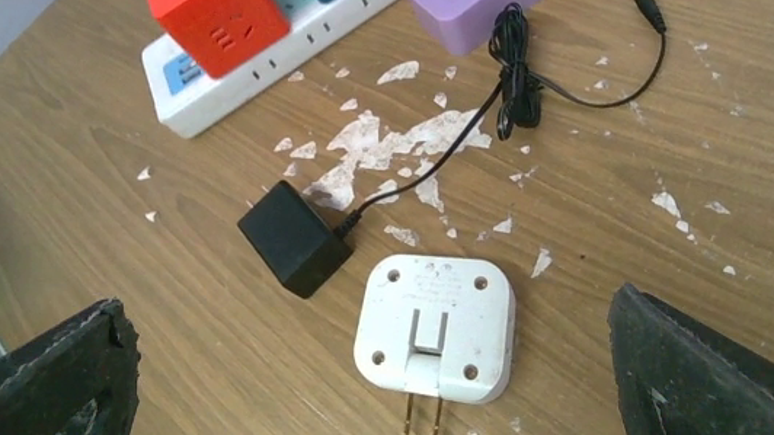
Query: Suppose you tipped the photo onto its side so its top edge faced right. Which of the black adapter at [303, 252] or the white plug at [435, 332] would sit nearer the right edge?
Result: the black adapter
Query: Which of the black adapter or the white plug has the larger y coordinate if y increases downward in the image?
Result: the white plug
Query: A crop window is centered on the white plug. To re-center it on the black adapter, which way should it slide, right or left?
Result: left
